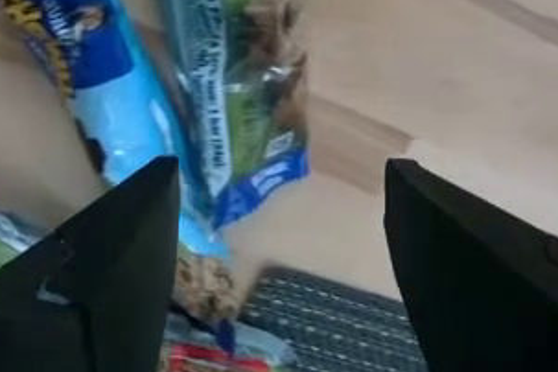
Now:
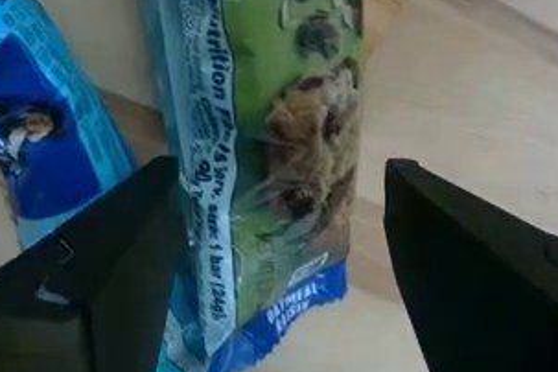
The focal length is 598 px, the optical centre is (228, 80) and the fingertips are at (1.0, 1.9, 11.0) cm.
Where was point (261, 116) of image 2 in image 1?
[241, 7]
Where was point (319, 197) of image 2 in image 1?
[283, 75]
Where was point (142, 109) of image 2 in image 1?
[150, 29]
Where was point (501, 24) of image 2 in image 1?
out of view
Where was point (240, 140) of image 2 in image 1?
[228, 30]
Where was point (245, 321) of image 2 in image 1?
[237, 179]
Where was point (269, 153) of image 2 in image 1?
[248, 39]
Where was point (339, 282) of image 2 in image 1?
[303, 164]
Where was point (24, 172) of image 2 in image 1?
[83, 54]
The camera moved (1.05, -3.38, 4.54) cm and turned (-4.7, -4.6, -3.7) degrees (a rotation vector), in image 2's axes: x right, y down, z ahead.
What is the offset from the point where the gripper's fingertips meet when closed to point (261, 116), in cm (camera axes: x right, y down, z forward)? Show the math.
Same point in image 1: (241, 7)
Lens distortion: small
Corrected for the turn = (241, 7) rotated by (4.7, 4.6, 3.7) degrees = (296, -41)
Parallax in y = -41 - 116 = -157 px
Pixels from centre = -41 - 80 = -121 px
Depth = (focal length × move down - pixels from centre × move ahead) / parallax = (598 × (-3.38) - (-121) × 4.54) / (-157) = (-2021.24 - (-549.34)) / (-157) = -1471.9 / (-157) = 9.4 cm
Right of the camera = (x - centre x) × depth / focal length = (261 - 228) × 9.4 / 598 = 0.5 cm
Down from the camera = (y - centre y) × depth / focal length = (116 - 80) × 9.4 / 598 = 0.6 cm
Offset = (right, down, depth) - fingertips = (0.5, 0.6, 9.4) - (1.0, 1.9, 11.0) = (-0.5, -1.3, -1.6) cm
Between the fingers? no
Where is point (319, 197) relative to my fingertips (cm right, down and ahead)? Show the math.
Same point in image 1: (283, 75)
Lens distortion: small
Corrected for the turn = (283, 75) rotated by (4.7, 4.6, 3.7) degrees = (334, 31)
Parallax in y = 31 - 197 = -166 px
Pixels from centre = 31 - 80 = -49 px
Depth = (focal length × move down - pixels from centre × move ahead) / parallax = (598 × (-3.38) - (-49) × 4.54) / (-166) = (-2021.24 - (-222.46)) / (-166) = -1798.78 / (-166) = 10.8 cm
Right of the camera = (x - centre x) × depth / focal length = (319 - 228) × 10.8 / 598 = 1.6 cm
Down from the camera = (y - centre y) × depth / focal length = (197 - 80) × 10.8 / 598 = 2.1 cm
Offset = (right, down, depth) - fingertips = (1.6, 2.1, 10.8) - (1.0, 1.9, 11.0) = (0.6, 0.2, -0.2) cm
Between the fingers? yes
